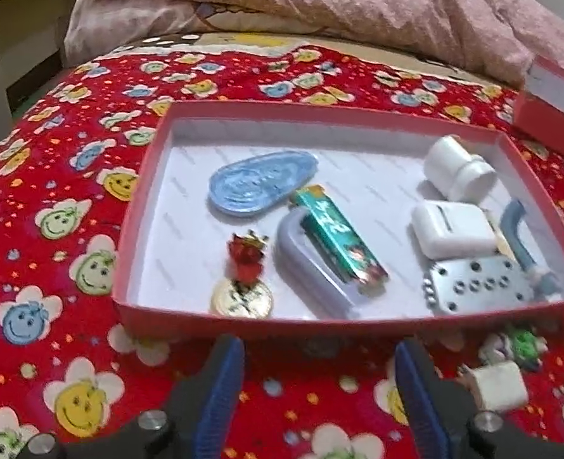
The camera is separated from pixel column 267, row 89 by 15.7 in.
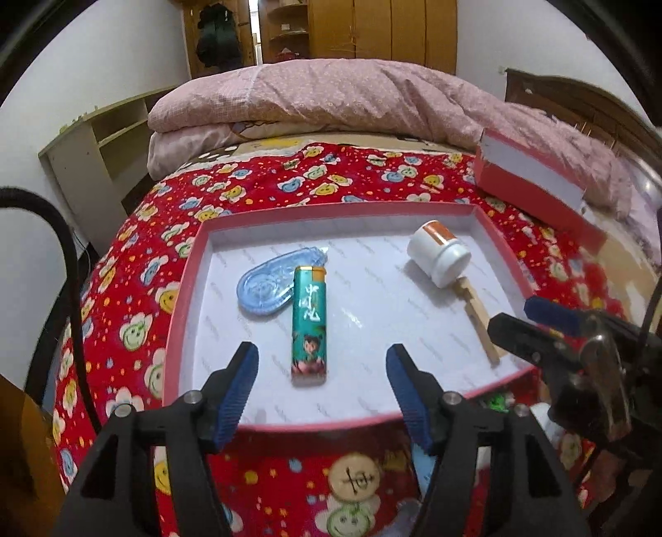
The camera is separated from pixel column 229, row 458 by 5.0 in.
